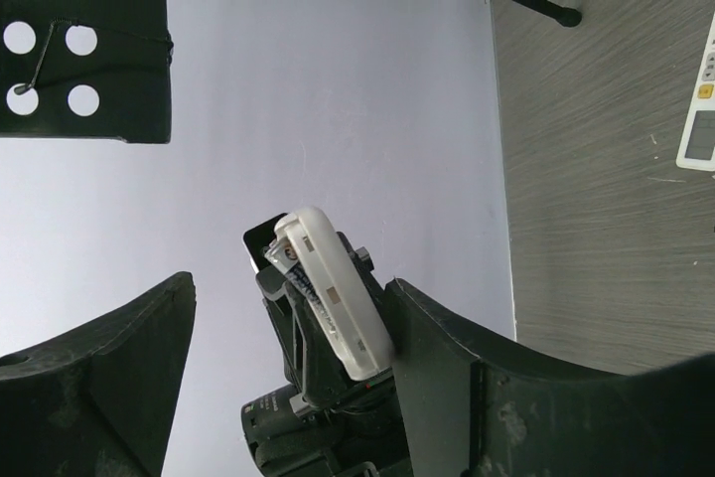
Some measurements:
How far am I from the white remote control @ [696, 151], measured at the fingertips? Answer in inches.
Approximately 15.2 inches.
